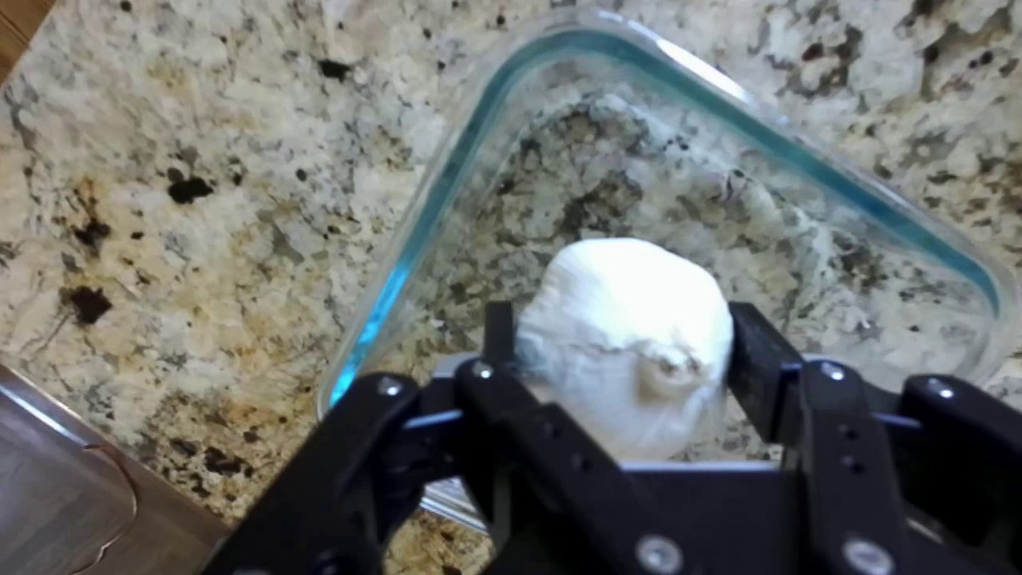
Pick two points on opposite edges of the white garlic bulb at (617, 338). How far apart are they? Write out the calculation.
True size: about 5.3 cm
Edges: (538, 291), (723, 402)
Apparent size = sqrt((723 - 538)^2 + (402 - 291)^2) = 216 px
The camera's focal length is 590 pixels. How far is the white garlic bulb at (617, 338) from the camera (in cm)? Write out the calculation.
Distance = focal length * true size / apparent size = 590 * 5.3 / 216 = 14.5 cm
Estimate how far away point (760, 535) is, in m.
0.082
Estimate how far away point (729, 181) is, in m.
0.209
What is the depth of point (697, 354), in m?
0.132
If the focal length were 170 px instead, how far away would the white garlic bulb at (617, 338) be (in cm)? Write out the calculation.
Distance = focal length * true size / apparent size = 170 * 5.3 / 216 = 4.2 cm
